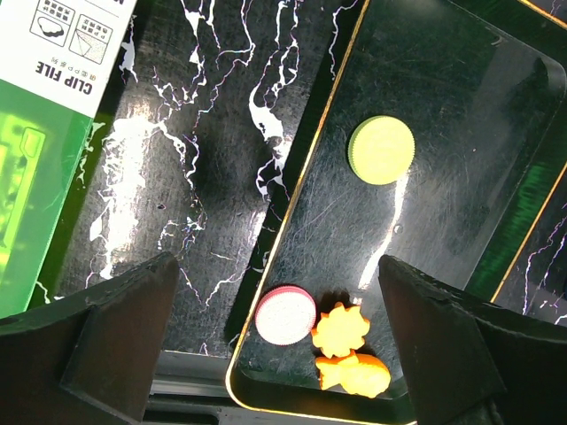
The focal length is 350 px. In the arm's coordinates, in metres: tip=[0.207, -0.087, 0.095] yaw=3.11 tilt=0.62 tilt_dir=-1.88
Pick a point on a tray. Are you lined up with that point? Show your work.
Tray: pixel (473, 80)
Going straight down, the gripper lands at: (256, 209)
Gap right in the picture ≈ 0.148 m
Gap up in the picture ≈ 0.088 m
Picture right, in the arm's axes = (cos(yaw), sin(yaw)) = (cos(3.11), sin(3.11)) = (-1.000, 0.032)
Picture up, in the arm's axes = (-sin(yaw), cos(yaw)) = (-0.032, -1.000)
Move = gap right × picture right + gap up × picture up = 0.148 × (-1.000, 0.032) + 0.088 × (-0.032, -1.000) = (-0.151, -0.083) m
Goal = tip + move = (0.207, -0.087) + (-0.151, -0.083) = (0.056, -0.170) m
Distance to move = √((-0.151)² + (-0.083)²) = 0.172 m
Lined up (within 0.02 m)? 0.172 ≥ 0.02, so no
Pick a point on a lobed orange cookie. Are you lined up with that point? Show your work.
Lobed orange cookie: pixel (339, 331)
Going straight down, the gripper lands at: (256, 209)
Gap right in the picture ≈ 0.059 m
Gap up in the picture ≈ -0.089 m
Picture right, in the arm's axes = (cos(yaw), sin(yaw)) = (cos(3.11), sin(3.11)) = (-1.000, 0.032)
Picture up, in the arm's axes = (-sin(yaw), cos(yaw)) = (-0.032, -1.000)
Move = gap right × picture right + gap up × picture up = 0.059 × (-1.000, 0.032) + (-0.089) × (-0.032, -1.000) = (-0.056, 0.091) m
Goal = tip + move = (0.207, -0.087) + (-0.056, 0.091) = (0.151, 0.004) m
Distance to move = √((-0.056)² + 0.091²) = 0.107 m
Lined up (within 0.02 m)? 0.107 ≥ 0.02, so no
